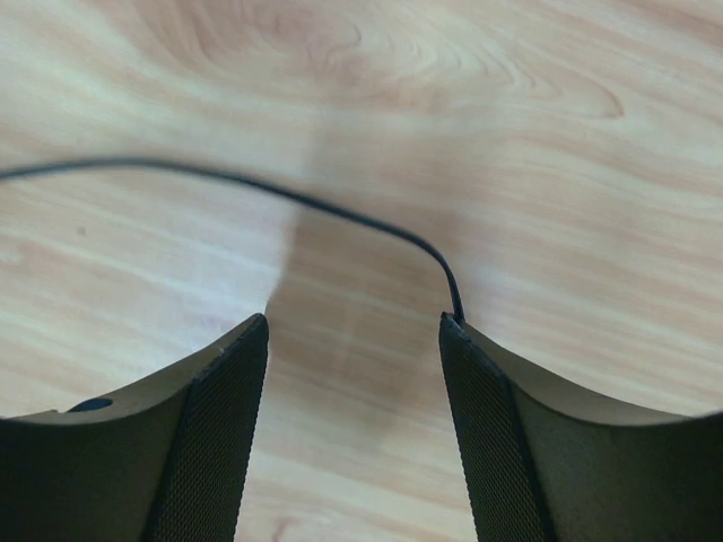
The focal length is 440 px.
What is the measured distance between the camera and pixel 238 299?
0.496 ft

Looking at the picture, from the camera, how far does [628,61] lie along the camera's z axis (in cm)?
13.8

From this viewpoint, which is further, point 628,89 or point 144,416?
point 628,89

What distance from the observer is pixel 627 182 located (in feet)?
0.47

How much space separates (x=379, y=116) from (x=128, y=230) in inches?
3.62

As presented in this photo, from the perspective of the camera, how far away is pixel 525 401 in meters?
0.08

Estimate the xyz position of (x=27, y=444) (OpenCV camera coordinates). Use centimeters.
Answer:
(-3.4, 1.8, 4.5)

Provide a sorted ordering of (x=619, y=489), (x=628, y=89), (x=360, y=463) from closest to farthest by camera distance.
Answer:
(x=619, y=489)
(x=628, y=89)
(x=360, y=463)

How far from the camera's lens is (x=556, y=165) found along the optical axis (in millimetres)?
144

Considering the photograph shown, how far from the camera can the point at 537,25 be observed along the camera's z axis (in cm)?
13.6

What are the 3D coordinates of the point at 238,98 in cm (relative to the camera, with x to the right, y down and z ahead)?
(-3.8, -5.5, 14.0)

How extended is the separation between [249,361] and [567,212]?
0.11 meters

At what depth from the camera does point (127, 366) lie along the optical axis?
0.15m

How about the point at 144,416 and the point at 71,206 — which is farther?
the point at 71,206

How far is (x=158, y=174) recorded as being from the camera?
0.472 feet

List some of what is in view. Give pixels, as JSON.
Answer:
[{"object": "thin black cable", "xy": [338, 215]}]

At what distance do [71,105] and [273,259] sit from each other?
8.2cm

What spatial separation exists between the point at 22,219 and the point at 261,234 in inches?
3.21
